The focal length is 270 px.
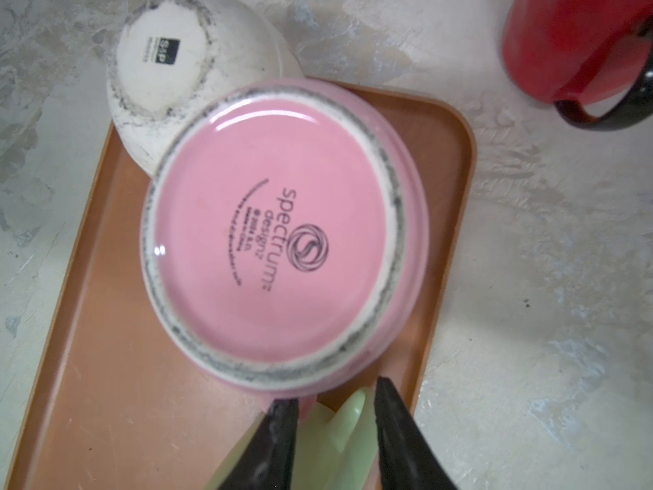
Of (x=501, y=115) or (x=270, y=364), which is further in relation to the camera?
(x=501, y=115)

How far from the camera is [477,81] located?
17.8 centimetres

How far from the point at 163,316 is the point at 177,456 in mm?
186

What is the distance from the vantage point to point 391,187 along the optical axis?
68 mm

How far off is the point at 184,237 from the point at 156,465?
0.698 feet

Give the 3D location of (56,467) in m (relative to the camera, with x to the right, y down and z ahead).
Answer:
(-0.209, 0.162, 0.225)

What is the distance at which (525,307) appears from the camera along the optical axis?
0.16 metres

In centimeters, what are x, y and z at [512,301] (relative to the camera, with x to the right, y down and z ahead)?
(11.5, 3.3, 16.6)

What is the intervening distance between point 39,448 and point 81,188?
0.647 feet

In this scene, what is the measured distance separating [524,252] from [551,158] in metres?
0.06

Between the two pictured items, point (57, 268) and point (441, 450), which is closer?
point (441, 450)

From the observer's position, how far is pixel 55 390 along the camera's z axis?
229 mm

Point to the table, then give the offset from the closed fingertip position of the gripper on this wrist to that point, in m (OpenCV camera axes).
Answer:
(586,276), offset (0.152, -0.032, 0.063)

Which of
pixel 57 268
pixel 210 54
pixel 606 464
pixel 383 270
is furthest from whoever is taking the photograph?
pixel 57 268

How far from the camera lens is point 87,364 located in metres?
0.23

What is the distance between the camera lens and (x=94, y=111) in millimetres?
246

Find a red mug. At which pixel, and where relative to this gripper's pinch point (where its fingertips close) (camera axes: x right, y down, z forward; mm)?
(578, 51), offset (119, -137, 32)

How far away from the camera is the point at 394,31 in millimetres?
193

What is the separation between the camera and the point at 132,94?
0.399ft
